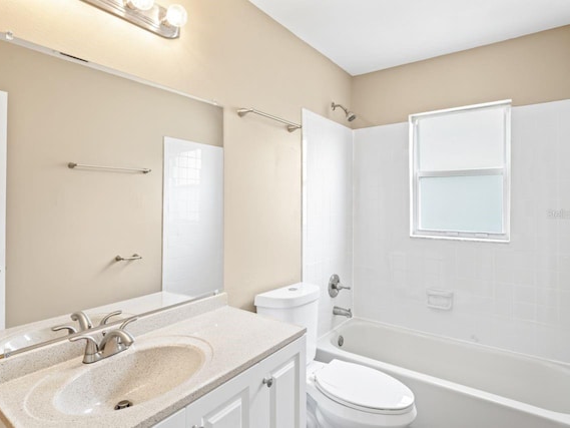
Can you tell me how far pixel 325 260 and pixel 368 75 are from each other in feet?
5.47

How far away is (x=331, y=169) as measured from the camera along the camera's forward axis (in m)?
2.82

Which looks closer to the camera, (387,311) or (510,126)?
(510,126)

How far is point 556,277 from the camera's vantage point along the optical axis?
237cm

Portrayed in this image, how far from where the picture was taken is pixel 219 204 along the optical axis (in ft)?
5.88

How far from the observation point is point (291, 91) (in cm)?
235

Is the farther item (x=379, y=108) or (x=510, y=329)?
(x=379, y=108)

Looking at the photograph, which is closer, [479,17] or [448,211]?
[479,17]

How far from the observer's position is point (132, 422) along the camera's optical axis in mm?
829

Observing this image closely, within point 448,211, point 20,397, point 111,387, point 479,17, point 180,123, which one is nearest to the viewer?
point 20,397

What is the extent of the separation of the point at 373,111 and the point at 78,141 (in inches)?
97.3

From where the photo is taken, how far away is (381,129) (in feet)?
9.89

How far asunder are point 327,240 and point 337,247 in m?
0.18

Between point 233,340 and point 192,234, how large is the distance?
0.56m

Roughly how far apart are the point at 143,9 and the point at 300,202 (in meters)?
1.48

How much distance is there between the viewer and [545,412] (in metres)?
1.79

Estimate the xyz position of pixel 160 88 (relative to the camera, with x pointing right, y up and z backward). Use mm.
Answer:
(-543, 546, -1497)

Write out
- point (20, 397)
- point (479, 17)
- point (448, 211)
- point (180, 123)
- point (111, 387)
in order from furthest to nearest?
1. point (448, 211)
2. point (479, 17)
3. point (180, 123)
4. point (111, 387)
5. point (20, 397)

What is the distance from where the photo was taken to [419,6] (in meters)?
2.07

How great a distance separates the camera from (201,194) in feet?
5.55

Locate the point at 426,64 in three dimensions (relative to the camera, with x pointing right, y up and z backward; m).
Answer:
(1.13, 1.19, -2.82)

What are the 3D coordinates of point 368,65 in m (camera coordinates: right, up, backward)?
(0.69, 1.24, -2.93)

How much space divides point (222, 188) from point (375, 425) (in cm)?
137
